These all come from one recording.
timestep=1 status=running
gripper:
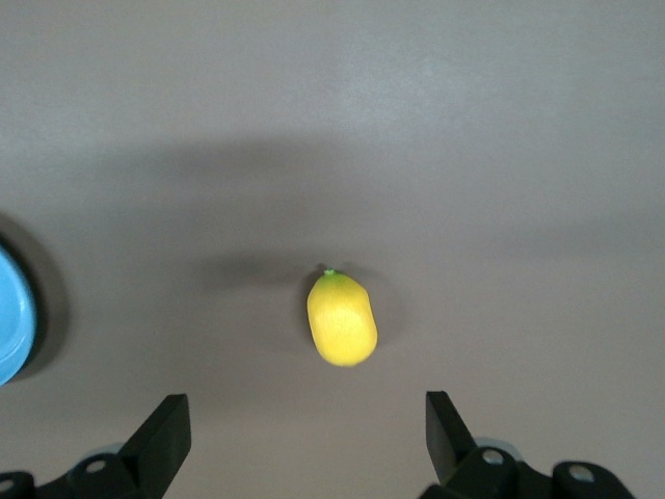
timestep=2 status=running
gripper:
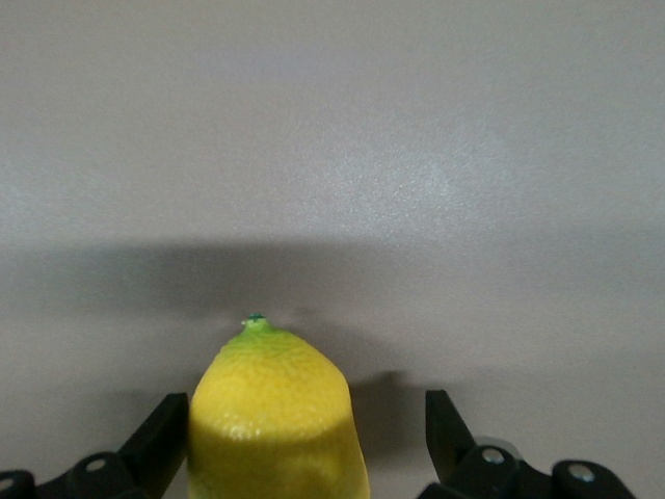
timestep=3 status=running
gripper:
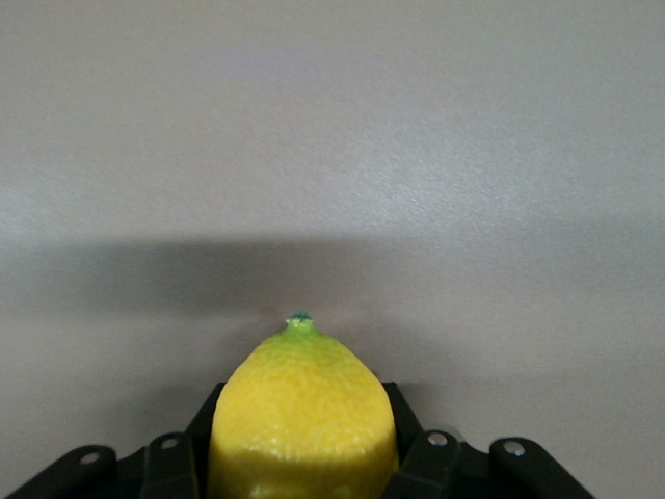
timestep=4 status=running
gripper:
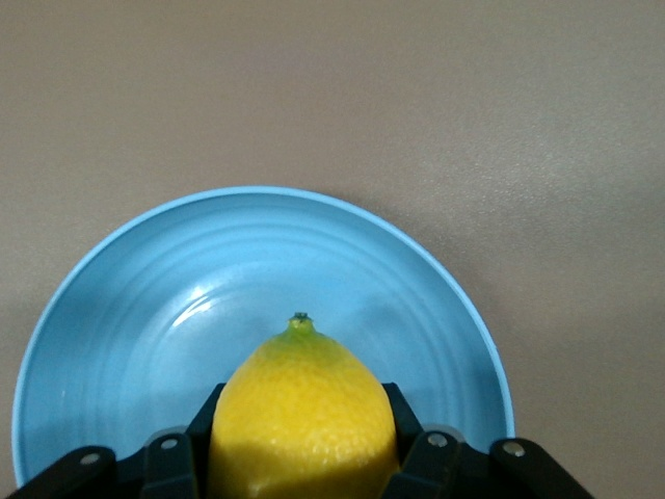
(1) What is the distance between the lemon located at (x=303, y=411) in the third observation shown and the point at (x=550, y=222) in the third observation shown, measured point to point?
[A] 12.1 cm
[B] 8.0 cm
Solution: A
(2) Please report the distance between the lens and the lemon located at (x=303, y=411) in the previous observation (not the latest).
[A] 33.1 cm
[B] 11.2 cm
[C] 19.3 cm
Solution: B
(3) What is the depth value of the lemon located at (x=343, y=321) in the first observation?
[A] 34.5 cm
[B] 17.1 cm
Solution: A
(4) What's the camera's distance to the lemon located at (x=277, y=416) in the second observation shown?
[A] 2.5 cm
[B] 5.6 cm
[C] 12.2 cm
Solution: C
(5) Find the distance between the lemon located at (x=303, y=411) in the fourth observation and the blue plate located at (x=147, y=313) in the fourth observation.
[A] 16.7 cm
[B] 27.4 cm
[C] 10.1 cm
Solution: C
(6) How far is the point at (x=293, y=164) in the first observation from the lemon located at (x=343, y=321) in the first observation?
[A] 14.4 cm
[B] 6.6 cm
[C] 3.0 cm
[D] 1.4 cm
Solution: A
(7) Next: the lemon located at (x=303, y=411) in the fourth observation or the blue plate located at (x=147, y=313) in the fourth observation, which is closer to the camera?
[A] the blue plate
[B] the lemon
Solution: B
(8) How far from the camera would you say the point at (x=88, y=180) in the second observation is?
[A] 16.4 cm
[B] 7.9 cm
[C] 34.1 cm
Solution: A
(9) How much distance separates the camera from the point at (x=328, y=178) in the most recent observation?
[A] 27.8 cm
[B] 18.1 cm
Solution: B
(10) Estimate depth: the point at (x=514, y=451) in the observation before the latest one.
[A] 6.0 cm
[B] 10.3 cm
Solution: B
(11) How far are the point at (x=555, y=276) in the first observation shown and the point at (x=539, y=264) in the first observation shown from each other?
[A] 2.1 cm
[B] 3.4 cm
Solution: A
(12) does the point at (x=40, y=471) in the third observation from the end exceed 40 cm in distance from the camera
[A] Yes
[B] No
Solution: B
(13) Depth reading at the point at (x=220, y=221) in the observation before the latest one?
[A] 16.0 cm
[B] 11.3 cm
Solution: A
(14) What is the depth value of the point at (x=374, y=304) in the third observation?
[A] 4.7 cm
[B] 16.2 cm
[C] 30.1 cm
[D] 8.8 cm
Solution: B
